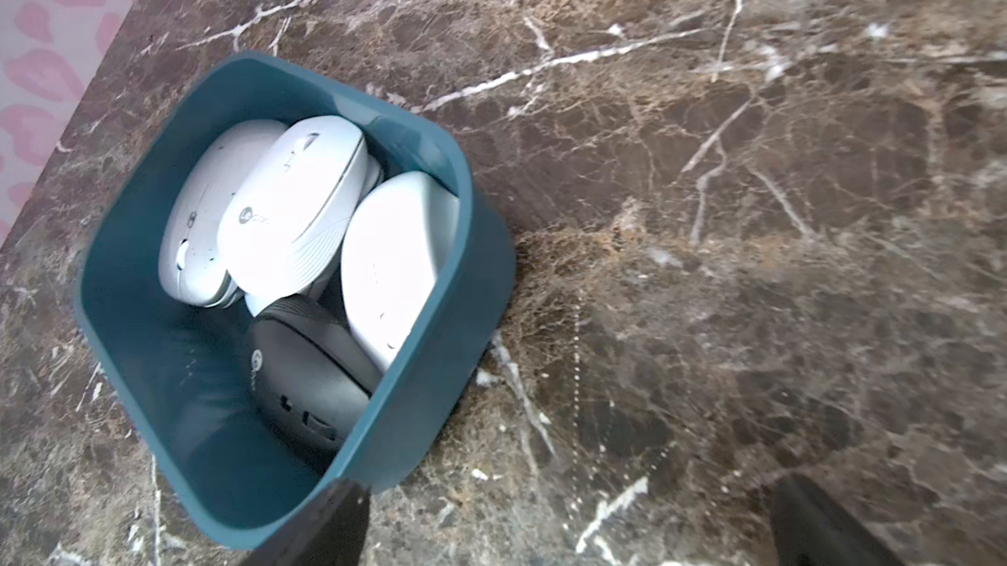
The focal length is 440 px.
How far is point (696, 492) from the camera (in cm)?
16.5
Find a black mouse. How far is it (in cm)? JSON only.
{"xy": [315, 375], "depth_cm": 19.6}
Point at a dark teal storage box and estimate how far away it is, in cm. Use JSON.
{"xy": [127, 318], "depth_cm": 24.0}
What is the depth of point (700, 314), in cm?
18.5
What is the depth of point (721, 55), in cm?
22.1
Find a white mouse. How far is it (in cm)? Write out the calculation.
Pixel: (197, 280)
Endpoints: (189, 304), (242, 122)
Apparent size = √((242 - 189)² + (304 - 122)²) = 190 px
Physical size ≈ 10.3 cm
Depth = focal length · physical size / apparent size = 440 · 10.3 / 190 = 23.9 cm
